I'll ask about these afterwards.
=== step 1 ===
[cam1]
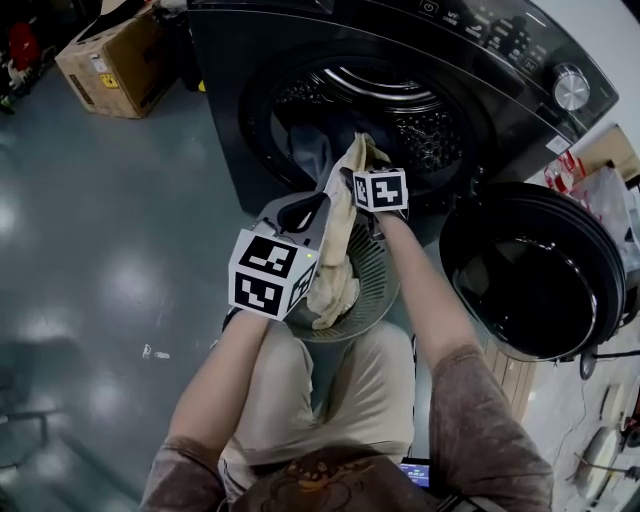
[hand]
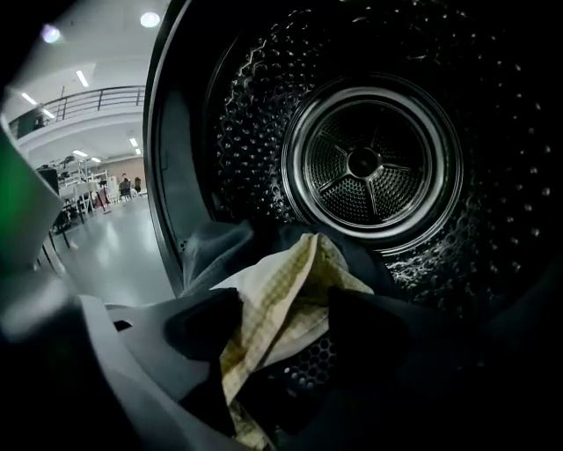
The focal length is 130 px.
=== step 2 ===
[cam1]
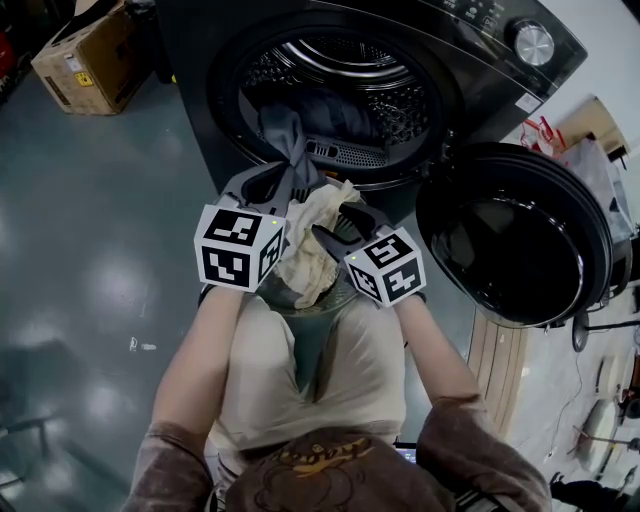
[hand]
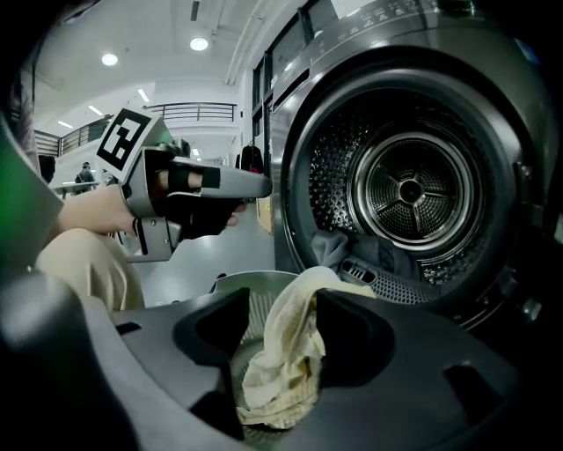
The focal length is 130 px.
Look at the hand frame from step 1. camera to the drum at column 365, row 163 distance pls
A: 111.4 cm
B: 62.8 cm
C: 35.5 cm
C
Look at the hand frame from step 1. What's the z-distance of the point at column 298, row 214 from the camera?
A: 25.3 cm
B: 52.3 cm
B
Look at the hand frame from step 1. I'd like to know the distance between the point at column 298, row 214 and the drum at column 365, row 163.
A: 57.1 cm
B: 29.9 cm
B
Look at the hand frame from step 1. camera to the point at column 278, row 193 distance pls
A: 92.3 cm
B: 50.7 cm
B
